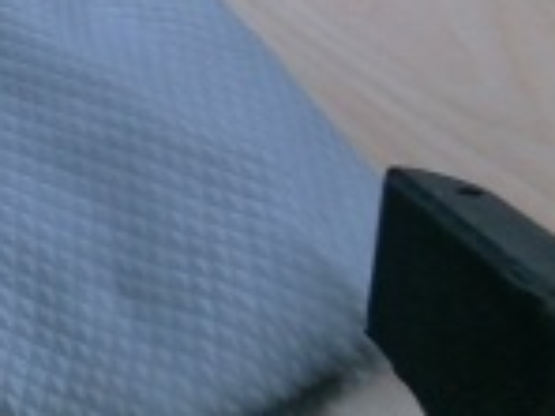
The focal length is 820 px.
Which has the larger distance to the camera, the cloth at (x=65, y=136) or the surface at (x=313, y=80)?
The surface at (x=313, y=80) is deeper.
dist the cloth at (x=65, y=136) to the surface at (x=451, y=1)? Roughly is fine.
That's roughly 9 centimeters.
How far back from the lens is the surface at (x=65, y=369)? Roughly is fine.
I'd say 12 centimeters.
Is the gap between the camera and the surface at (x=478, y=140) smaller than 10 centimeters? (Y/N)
N
